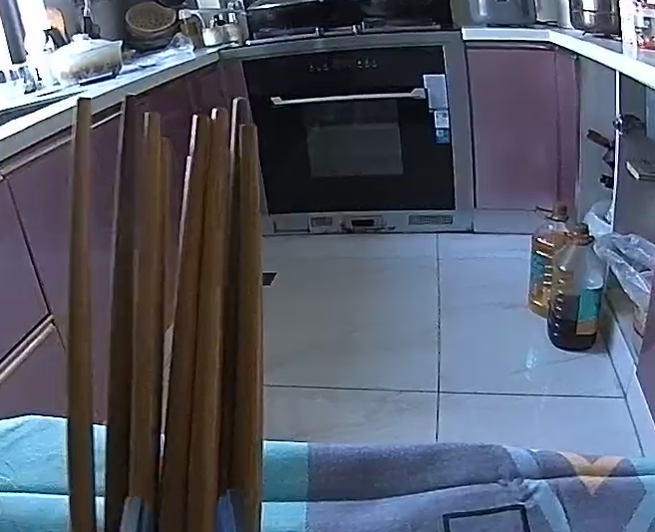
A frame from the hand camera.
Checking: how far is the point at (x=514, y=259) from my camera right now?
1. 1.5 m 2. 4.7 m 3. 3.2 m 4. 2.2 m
4. 2.2 m
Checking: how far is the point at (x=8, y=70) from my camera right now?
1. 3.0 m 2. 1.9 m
2. 1.9 m
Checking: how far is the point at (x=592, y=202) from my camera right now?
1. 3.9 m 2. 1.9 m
2. 1.9 m
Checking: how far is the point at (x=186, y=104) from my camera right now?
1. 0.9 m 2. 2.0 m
2. 2.0 m
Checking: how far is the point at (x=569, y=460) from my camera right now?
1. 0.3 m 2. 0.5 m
1. 0.3 m
